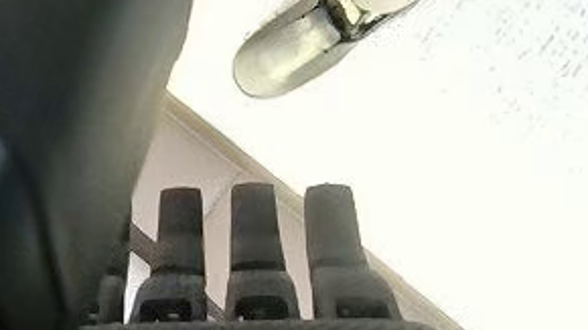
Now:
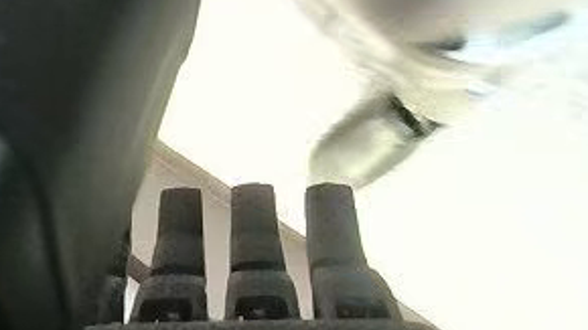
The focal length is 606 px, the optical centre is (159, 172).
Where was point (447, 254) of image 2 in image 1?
[360, 165]
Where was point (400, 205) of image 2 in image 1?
[321, 113]
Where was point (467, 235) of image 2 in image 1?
[381, 148]
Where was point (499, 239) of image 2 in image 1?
[412, 153]
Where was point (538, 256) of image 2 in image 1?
[446, 171]
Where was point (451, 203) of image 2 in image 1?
[370, 114]
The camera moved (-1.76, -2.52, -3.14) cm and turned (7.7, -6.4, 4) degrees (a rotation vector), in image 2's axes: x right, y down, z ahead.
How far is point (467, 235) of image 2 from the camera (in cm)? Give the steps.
In image 1: (381, 148)
Lens distortion: small
Without the rotation = (381, 148) rotated by (-7.7, 6.4, -4) degrees = (463, 212)
Parallax in y = 212 - 235 = -23 px
Pixels from centre = 212 - 172 = 40 px
Depth = (focal length * move down - pixels from centre * move ahead) / parallax = (606 * (-2.52) - 40 * (-3.14)) / (-23) = (-1527.12 - (-125.6)) / (-23) = -1401.52 / (-23) = 60.9 cm
